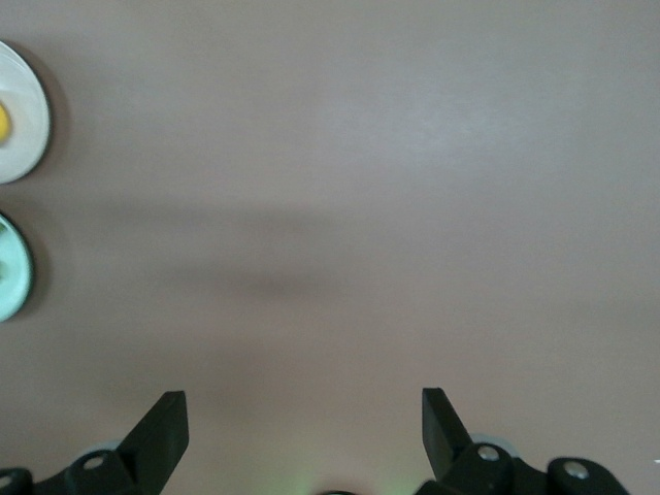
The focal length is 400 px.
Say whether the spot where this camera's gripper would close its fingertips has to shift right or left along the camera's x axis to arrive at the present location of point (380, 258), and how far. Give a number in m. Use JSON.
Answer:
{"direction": "right", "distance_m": 0.077}

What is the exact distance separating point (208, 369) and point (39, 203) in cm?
35.3

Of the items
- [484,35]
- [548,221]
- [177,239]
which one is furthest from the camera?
[177,239]

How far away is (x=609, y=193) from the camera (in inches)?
20.48

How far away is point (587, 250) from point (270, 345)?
0.47m

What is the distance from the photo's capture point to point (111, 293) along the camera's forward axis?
0.61 m

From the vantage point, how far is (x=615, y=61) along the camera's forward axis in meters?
0.49

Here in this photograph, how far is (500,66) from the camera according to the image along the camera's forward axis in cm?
49.8

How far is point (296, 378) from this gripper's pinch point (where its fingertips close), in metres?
0.47

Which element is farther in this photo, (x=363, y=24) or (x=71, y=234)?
(x=71, y=234)

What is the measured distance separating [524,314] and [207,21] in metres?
0.58

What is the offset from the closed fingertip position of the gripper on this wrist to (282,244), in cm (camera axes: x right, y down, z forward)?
(-6.1, -6.6, 40.6)

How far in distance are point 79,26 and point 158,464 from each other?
61.2 centimetres

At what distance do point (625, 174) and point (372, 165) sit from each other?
32.8 centimetres

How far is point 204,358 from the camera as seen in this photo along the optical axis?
0.62m

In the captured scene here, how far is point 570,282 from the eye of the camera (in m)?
0.55

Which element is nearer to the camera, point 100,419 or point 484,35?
point 484,35

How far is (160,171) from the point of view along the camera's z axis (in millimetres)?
561

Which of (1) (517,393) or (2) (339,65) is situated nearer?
(2) (339,65)

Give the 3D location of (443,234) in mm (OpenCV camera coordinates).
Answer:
(153, -20, 549)

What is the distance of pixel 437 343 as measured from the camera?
583 millimetres

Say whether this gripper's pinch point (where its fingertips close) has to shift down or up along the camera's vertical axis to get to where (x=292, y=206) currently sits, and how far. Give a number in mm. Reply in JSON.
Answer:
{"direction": "up", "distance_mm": 119}

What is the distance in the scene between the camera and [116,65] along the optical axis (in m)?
0.53

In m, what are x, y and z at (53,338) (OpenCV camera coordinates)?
(-0.447, 0.143, 0.632)

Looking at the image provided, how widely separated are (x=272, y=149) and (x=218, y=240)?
0.15m

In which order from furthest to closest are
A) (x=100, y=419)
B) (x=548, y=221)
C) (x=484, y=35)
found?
(x=100, y=419), (x=548, y=221), (x=484, y=35)

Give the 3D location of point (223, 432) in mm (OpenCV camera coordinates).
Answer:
(-178, 298, 644)
